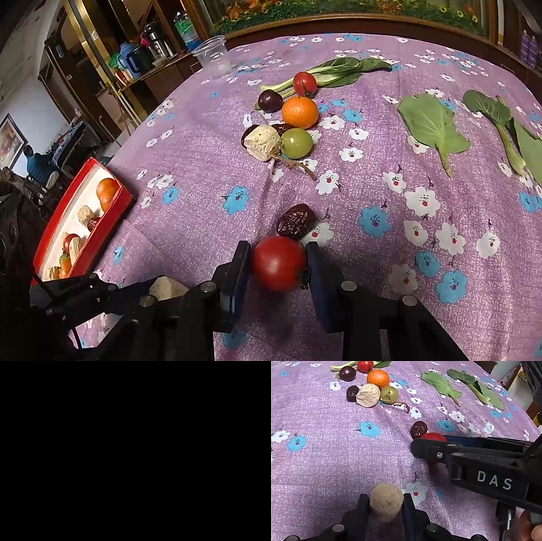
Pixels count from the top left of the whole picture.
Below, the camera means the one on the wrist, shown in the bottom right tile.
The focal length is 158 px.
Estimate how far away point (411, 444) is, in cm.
15.2
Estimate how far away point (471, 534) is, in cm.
12.5
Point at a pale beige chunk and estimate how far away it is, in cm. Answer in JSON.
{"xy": [386, 503], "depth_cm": 10.6}
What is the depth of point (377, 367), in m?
0.295
